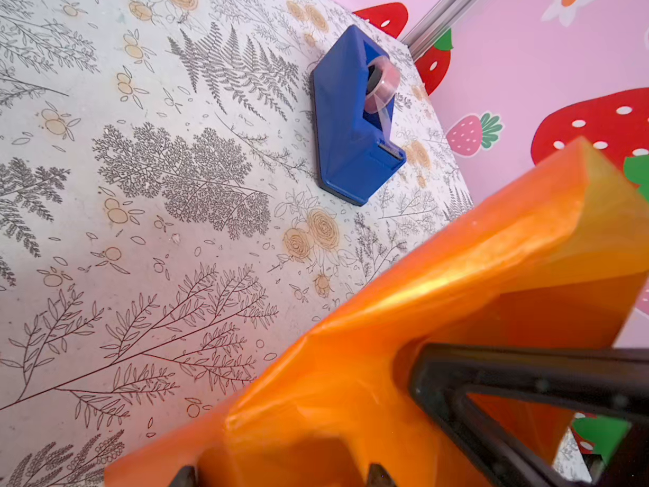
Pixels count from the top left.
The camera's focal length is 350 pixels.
The blue tape dispenser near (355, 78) is positioned to the gripper's right.
The blue tape dispenser lies ahead of the gripper tips, along the gripper axis, by 32.1 cm.
In the gripper's frame, the blue tape dispenser sits relative to its pointing line, up or down, at 9.7 cm up.
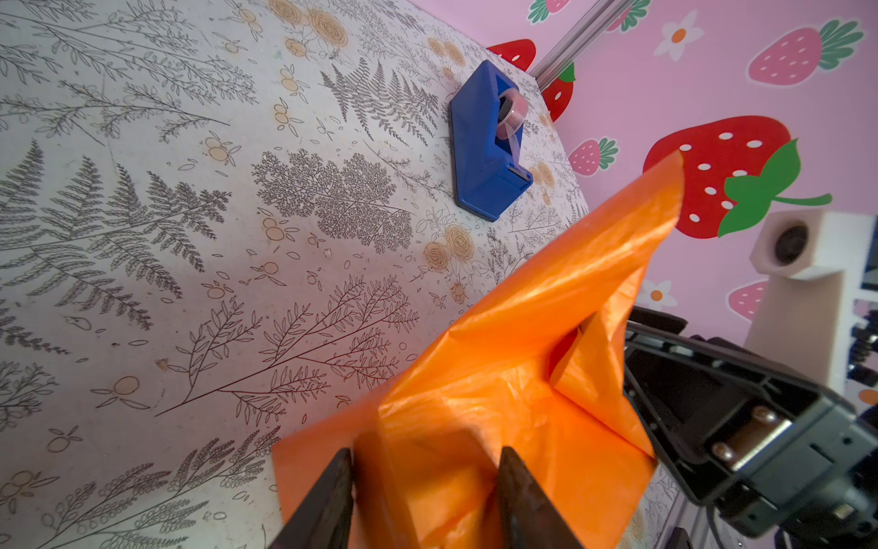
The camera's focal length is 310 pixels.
The blue tape dispenser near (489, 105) is positioned to the gripper's right.
The orange sheet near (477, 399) lies ahead of the gripper tips, along the gripper axis, by 1.1 cm.
In the gripper's frame, the blue tape dispenser sits relative to its pointing line, up or down, at 10.4 cm up.
